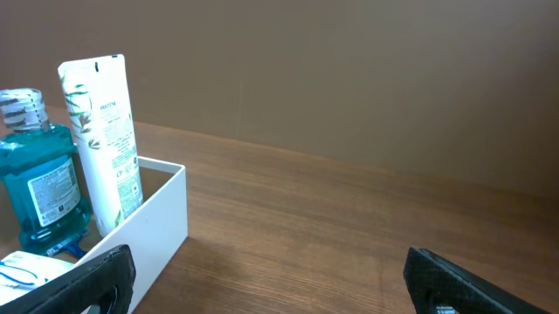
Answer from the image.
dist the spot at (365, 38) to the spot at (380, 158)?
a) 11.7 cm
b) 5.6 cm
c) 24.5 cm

c

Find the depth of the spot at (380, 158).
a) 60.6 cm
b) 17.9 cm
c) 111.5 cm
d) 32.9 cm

a

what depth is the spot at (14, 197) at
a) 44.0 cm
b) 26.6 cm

b

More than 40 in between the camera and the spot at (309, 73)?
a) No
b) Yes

a

